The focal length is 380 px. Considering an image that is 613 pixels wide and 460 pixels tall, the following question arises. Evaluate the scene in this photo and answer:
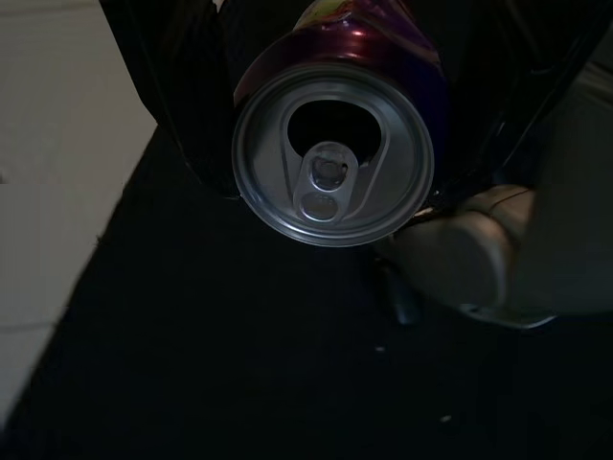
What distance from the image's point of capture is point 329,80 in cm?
7.5

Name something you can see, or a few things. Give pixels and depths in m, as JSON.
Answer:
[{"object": "opened purple aluminium can", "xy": [334, 154], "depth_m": 0.079}]

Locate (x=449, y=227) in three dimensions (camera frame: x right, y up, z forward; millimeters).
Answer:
(100, 7, 267)

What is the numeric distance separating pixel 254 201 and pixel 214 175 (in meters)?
0.013

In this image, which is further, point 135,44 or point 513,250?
point 513,250

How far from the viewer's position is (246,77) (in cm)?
8.4

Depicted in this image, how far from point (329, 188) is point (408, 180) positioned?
1.8 cm

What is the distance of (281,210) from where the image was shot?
0.097 metres

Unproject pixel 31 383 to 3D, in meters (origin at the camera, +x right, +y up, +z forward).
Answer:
(-0.415, -0.221, 0.565)

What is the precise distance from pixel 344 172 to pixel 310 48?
0.026 metres

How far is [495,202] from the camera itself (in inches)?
9.43

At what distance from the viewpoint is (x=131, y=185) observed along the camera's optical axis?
2.063 feet

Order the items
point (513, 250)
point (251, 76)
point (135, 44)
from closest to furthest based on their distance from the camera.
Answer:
point (135, 44), point (251, 76), point (513, 250)

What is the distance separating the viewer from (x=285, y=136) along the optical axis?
0.084 metres

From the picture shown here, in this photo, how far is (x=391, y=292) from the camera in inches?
23.67

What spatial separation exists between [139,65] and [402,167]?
56 mm

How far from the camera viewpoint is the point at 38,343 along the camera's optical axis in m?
0.576

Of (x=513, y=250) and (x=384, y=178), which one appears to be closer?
(x=384, y=178)
